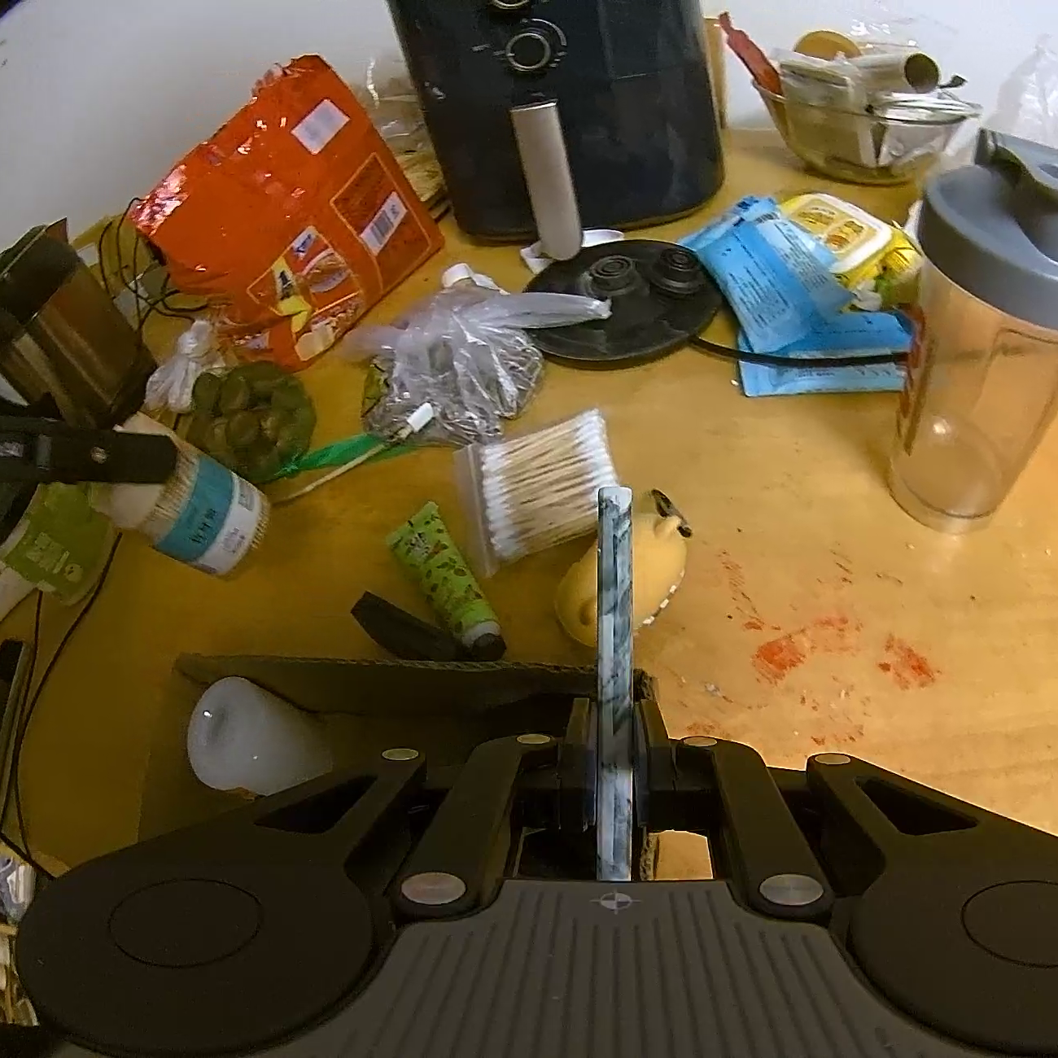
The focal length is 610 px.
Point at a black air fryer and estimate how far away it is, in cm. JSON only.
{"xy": [554, 104], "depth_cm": 33.3}
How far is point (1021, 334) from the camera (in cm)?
17.5
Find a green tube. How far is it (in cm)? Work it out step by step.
Position in the image: (423, 545)
Edge pixels: (428, 599), (472, 575)
Span in pixels = sqrt((472 - 428)^2 + (599 - 575)^2) = 50 px
Real span: about 2.6 cm
Distance from the camera = focal length * real span / span in pixels = 610 * 2.6 / 50 = 31.7 cm
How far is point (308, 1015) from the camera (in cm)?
3.5
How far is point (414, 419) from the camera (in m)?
0.38
